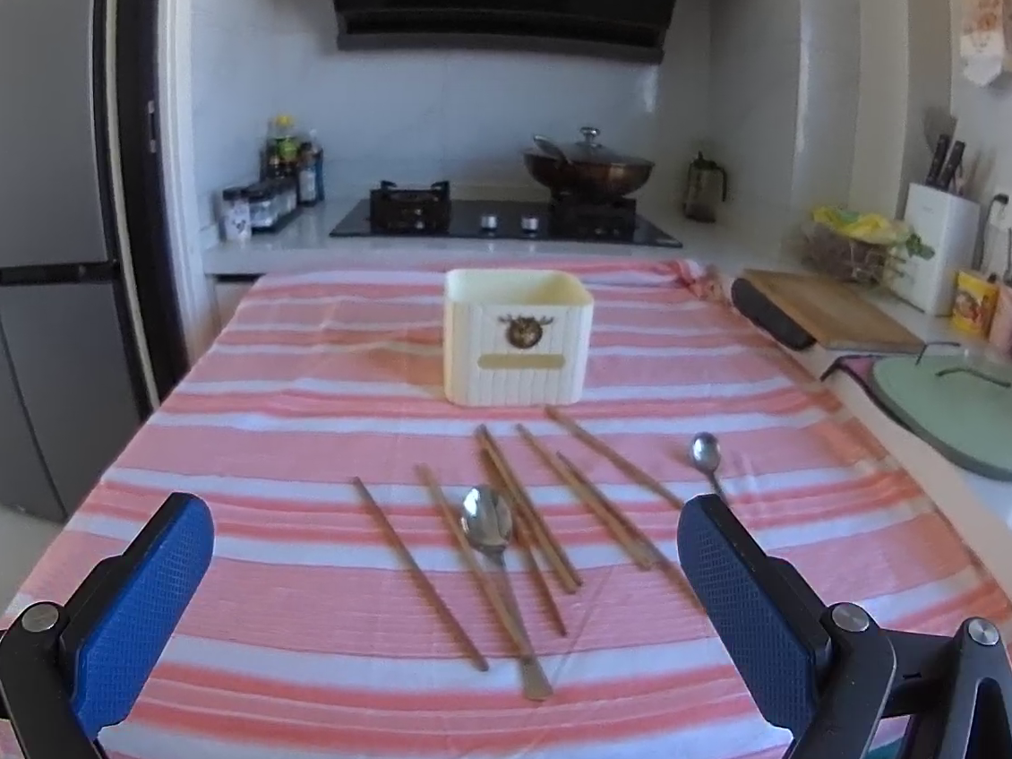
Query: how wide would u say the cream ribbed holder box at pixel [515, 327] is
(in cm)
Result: 15.9 centimetres.
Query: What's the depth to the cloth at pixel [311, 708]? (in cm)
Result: 28.1 centimetres.
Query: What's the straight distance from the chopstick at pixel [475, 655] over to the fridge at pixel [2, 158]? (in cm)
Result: 130.6 centimetres.
